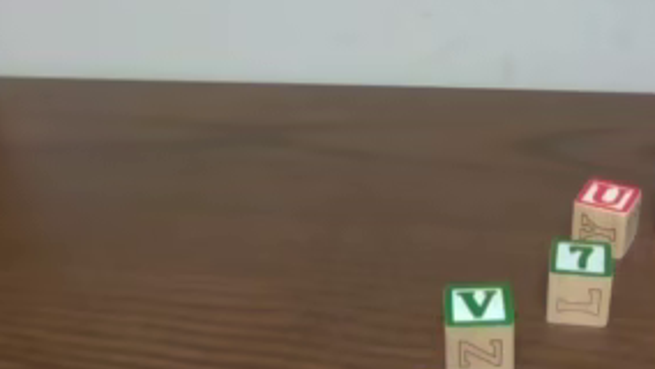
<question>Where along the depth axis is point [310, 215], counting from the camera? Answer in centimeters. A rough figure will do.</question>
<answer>The camera is 47 cm from point [310, 215].</answer>
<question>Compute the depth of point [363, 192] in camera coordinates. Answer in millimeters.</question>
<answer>It's about 486 mm away.</answer>
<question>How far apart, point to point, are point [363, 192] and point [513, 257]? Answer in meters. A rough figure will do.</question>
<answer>The distance is about 0.12 m.</answer>
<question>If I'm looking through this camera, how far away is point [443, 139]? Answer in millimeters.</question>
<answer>540 mm from the camera.</answer>
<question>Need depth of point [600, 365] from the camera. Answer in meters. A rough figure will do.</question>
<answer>I'd say 0.33 m.</answer>
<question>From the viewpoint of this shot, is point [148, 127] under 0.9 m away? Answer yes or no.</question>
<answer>yes</answer>
